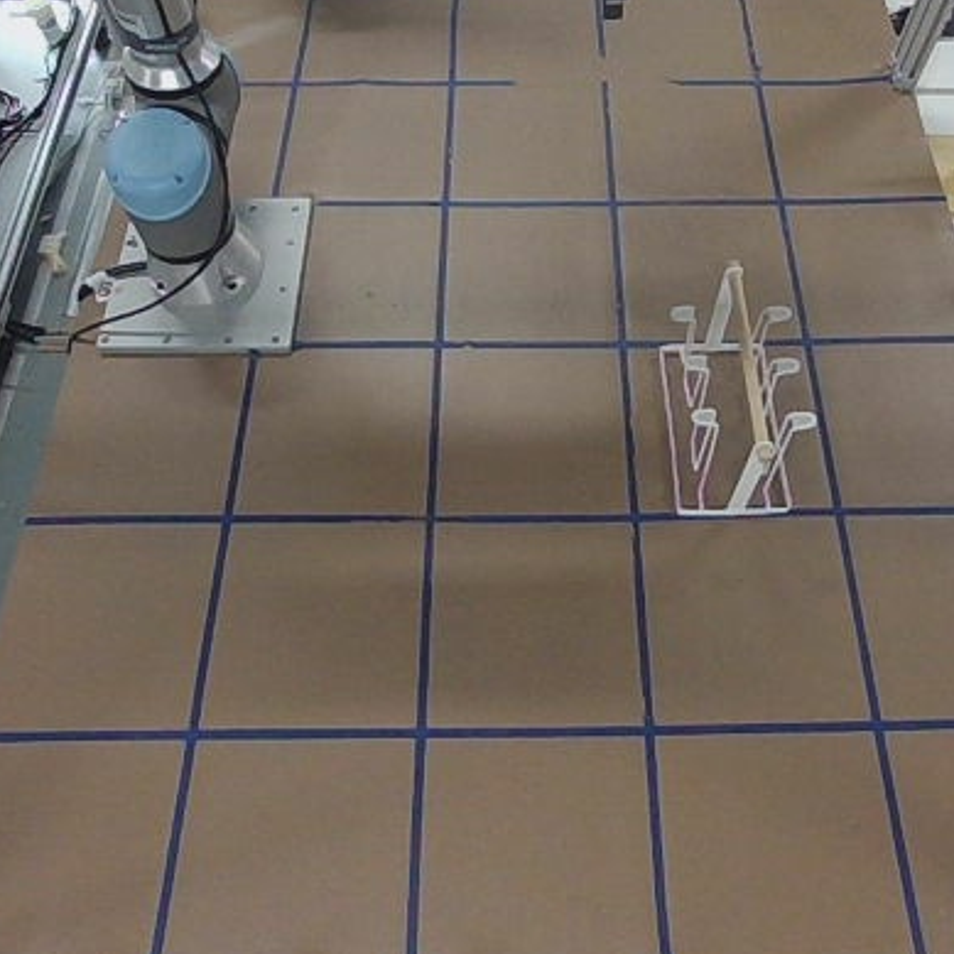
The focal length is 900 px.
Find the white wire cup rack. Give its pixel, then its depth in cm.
(729, 435), 111.0 cm
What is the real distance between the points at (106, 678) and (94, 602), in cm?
9.0
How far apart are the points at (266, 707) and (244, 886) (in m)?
0.167
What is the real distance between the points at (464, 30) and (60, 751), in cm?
117.6
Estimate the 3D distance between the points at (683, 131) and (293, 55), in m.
0.636
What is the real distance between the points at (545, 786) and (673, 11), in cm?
121.3
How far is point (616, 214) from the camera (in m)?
1.291
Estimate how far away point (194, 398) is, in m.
1.144
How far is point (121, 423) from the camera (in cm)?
112.5
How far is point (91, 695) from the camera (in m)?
0.964
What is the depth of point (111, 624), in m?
1.003
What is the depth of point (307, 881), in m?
0.881
